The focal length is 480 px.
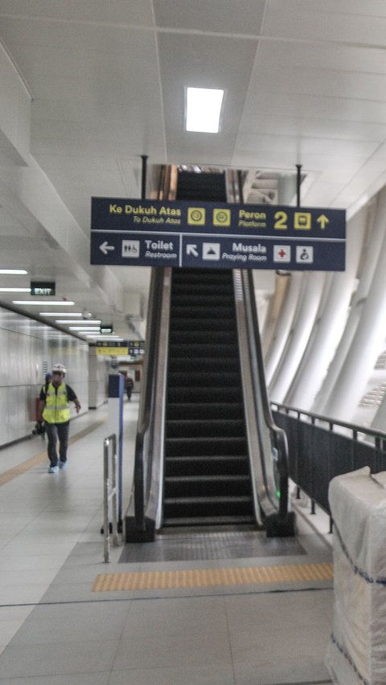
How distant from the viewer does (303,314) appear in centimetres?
1672

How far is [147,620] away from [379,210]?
9.26 m

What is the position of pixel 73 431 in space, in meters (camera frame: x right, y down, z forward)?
(-3.64, 2.72, 14.52)

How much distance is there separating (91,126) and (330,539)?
475 centimetres

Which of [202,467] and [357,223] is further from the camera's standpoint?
[357,223]

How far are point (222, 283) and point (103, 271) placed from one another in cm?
311

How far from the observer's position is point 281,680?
8.57 feet

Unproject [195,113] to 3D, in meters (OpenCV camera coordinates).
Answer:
(0.03, -2.13, 4.43)

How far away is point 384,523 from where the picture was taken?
6.48 feet

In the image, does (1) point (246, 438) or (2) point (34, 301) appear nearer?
(1) point (246, 438)

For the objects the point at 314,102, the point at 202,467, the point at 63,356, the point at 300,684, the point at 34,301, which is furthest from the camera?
the point at 63,356

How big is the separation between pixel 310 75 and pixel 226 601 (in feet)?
13.5

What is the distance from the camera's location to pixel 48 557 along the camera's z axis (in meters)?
4.45

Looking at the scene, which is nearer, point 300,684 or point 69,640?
point 300,684

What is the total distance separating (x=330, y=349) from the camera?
13586 mm

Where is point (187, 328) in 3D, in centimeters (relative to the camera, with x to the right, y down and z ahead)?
(-9, -25, 814)

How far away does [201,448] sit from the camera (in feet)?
20.3

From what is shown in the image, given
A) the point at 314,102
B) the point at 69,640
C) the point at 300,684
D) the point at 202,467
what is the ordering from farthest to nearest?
the point at 202,467 → the point at 314,102 → the point at 69,640 → the point at 300,684

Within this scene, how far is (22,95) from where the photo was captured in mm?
3934

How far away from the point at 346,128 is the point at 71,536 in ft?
16.4

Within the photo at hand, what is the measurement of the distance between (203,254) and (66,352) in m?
13.6

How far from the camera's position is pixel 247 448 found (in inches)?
241

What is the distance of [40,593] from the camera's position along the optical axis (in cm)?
371
